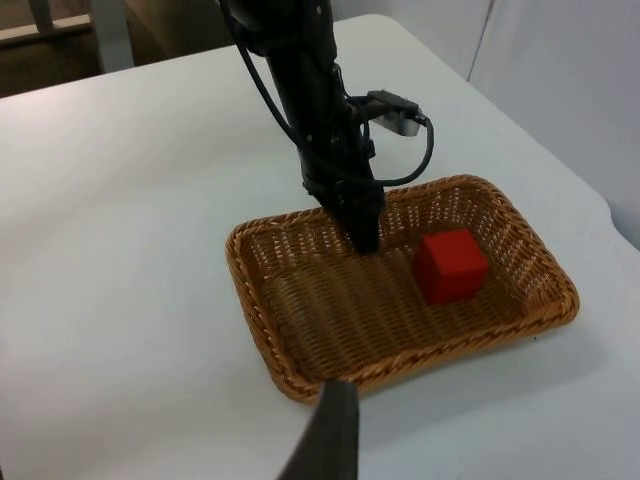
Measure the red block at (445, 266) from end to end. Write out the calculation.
Real size ≈ 7.3 cm
Edges: (413, 273), (486, 258)
Size in the image = √((486 - 413)² + (273 - 258)²) = 75 px
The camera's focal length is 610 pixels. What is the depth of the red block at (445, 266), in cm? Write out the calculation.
Depth = focal length × real size / size in the image = 610 × 7.3 / 75 = 59.4 cm
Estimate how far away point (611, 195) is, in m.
0.739
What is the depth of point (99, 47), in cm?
126.2
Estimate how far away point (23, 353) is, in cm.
54.5
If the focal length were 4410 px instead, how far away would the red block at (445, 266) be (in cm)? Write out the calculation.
Depth = focal length × real size / size in the image = 4410 × 7.3 / 75 = 429.2 cm
